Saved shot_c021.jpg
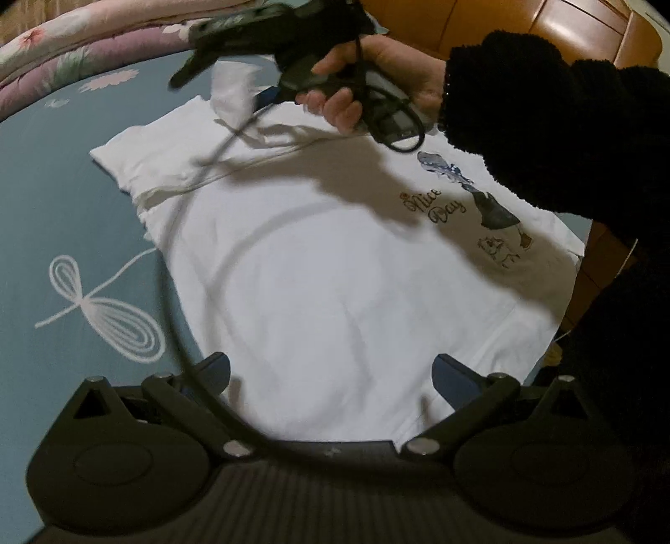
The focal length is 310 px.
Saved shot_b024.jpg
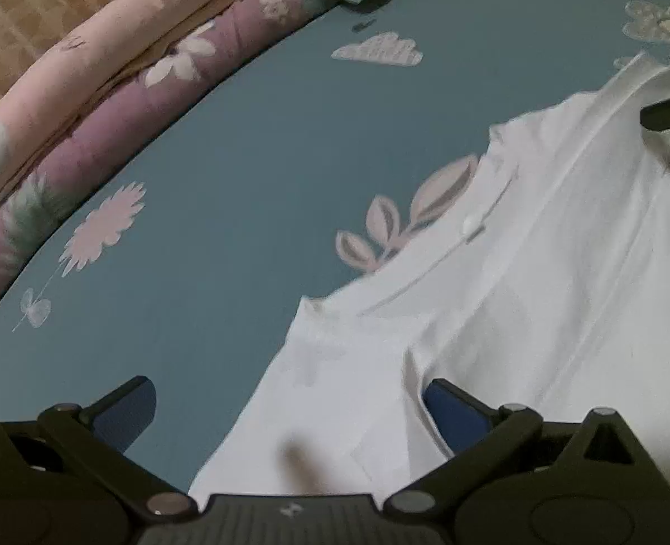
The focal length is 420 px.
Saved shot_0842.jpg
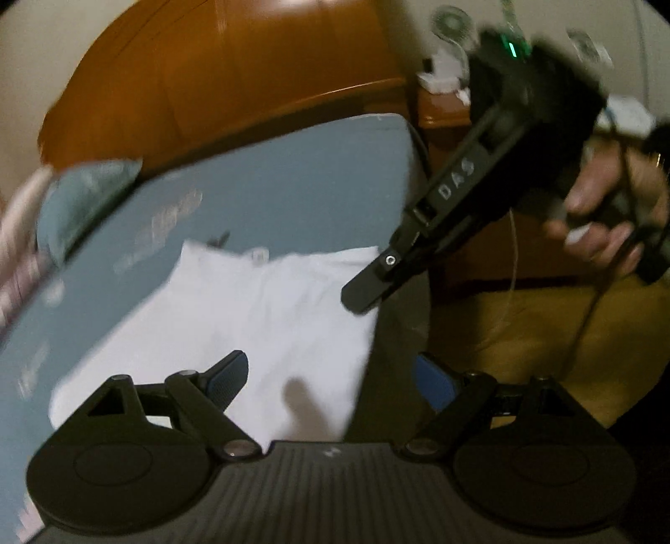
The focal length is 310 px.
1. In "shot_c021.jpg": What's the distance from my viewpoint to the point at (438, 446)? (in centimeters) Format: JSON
{"result_cm": 6.1}
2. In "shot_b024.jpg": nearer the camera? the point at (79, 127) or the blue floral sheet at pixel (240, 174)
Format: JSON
{"result": "blue floral sheet at pixel (240, 174)"}
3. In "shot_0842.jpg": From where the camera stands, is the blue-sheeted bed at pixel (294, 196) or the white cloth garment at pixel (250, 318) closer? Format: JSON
{"result": "white cloth garment"}
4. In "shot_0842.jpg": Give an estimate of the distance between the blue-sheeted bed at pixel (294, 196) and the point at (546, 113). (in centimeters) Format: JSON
{"result_cm": 36.7}
